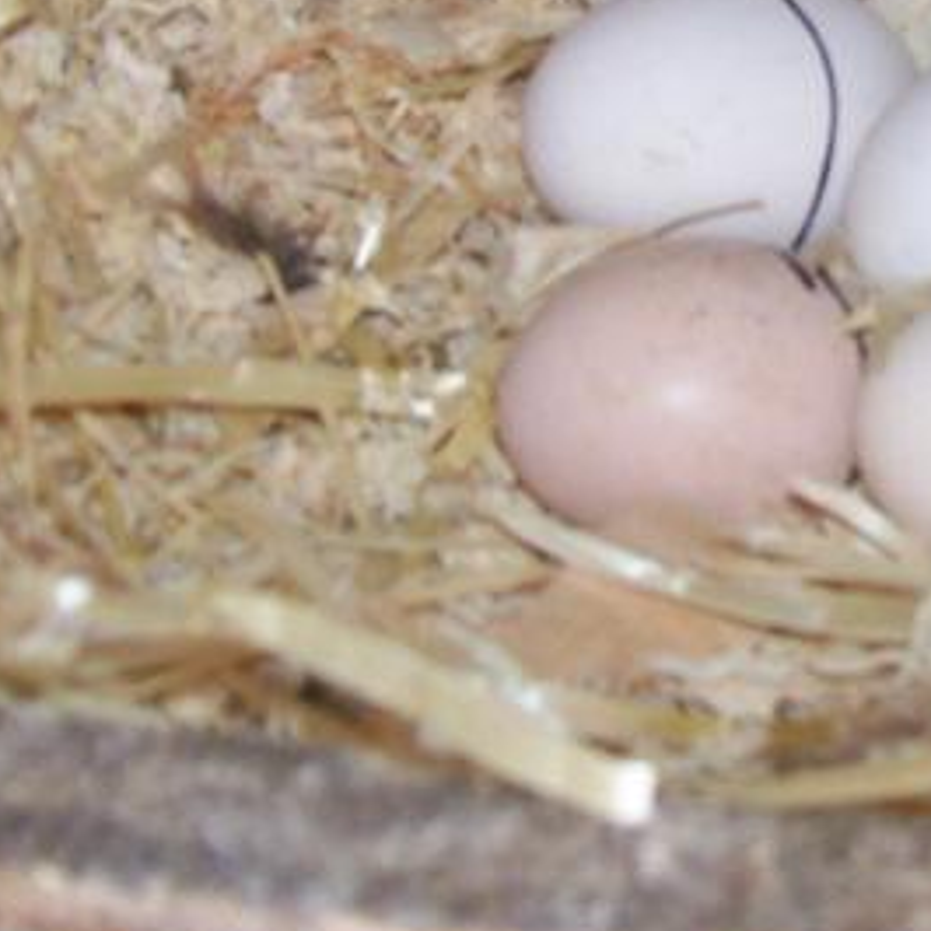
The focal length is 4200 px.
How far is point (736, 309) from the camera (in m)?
0.58
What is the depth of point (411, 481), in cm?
60.2
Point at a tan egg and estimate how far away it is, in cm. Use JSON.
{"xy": [680, 386], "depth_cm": 57.2}
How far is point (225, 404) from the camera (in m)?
0.60
